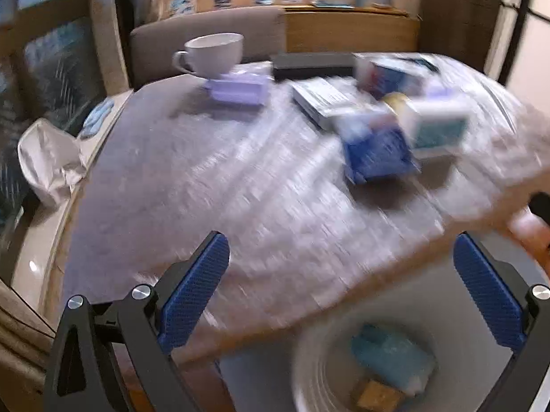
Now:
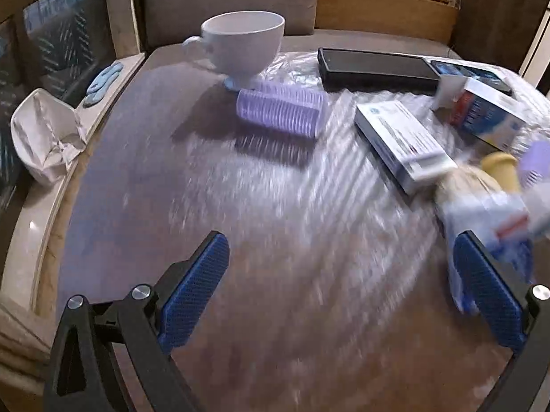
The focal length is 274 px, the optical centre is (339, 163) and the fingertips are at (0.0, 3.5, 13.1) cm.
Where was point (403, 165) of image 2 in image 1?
[317, 110]
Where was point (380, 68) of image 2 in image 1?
[315, 62]
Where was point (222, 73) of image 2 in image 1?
[200, 76]
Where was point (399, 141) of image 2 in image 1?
[318, 99]
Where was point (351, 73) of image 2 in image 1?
[293, 69]
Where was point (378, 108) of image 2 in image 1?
[306, 84]
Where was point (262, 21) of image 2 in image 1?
[229, 37]
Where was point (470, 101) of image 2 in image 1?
[379, 72]
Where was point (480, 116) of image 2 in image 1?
[387, 81]
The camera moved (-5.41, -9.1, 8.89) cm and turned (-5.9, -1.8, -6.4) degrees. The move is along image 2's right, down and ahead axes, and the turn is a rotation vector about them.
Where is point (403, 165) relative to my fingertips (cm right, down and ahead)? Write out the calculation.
In image 1: (317, 110)
Lens distortion: small
With the camera's turn undone = (317, 110) rotated by (5.9, 1.8, 6.4) degrees = (333, 78)
Parallax in y = 78 − 165 = -87 px
Pixels from centre = 78 − 163 = -85 px
Depth = (focal length × move down − pixels from centre × move ahead) / parallax = (274 × (-9.1) − (-85) × 8.89) / (-87) = (-2493.4 − (-755.65)) / (-87) = -1737.75 / (-87) = 20.0 cm
Right of the camera = (x − centre x) × depth / focal length = (403 − 339) × 20.0 / 274 = 4.7 cm
Down from the camera = (y − centre y) × depth / focal length = (165 − 163) × 20.0 / 274 = 0.1 cm
Offset = (right, down, depth) − fingertips = (4.7, 0.1, 20.0) − (0.0, 3.5, 13.1) = (4.7, -3.4, 6.9) cm
Between the fingers? no
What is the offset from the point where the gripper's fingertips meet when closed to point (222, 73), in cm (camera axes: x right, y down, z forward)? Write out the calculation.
In image 1: (200, 76)
Lens distortion: too large to triangulate
Estimated depth ≈ 24.4 cm
Right of the camera ≈ -11.6 cm
Down from the camera ≈ -9.0 cm
Offset = (right, down, depth) − fingertips = (-11.6, -9.0, 24.4) − (0.0, 3.5, 13.1) = (-11.6, -12.5, 11.3) cm
Between the fingers? no
